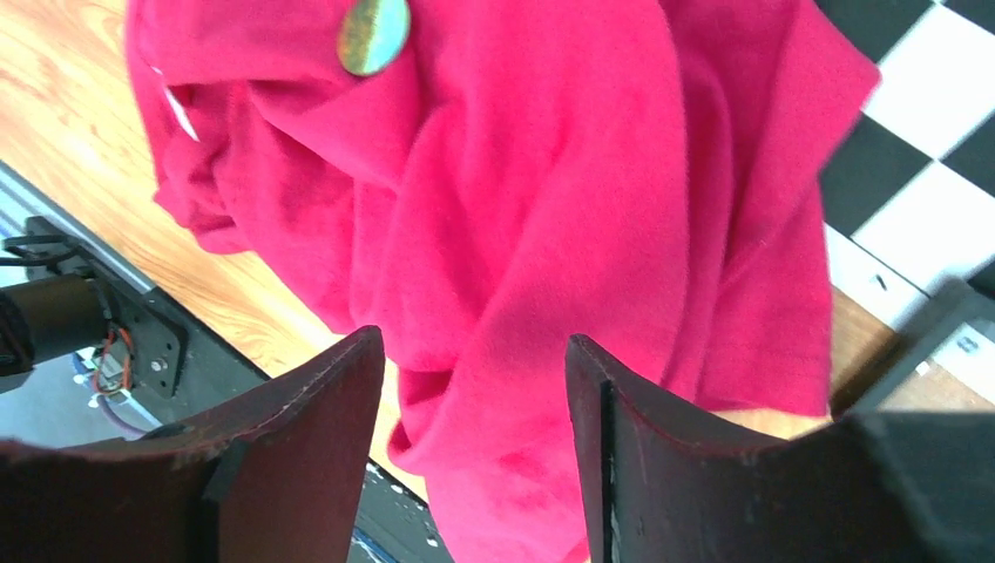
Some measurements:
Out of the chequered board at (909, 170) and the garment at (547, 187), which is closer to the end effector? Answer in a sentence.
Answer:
Go with the garment.
